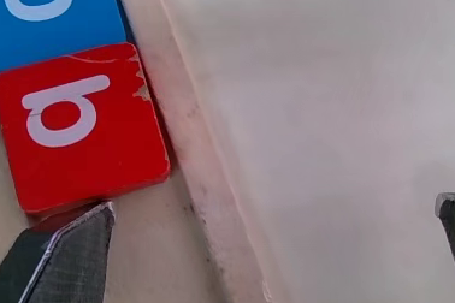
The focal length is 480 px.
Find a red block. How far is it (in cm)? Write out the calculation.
Pixel: (77, 118)
Edges: (6, 146), (153, 109)
Size in the image = sqrt((153 - 6)^2 + (146 - 109)^2) = 152 px
Real size ≈ 3.1 cm
Depth = focal length * real size / size in the image = 480 * 3.1 / 152 = 9.8 cm
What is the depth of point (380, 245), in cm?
10.6
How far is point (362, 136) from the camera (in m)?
0.112
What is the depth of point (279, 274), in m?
0.101
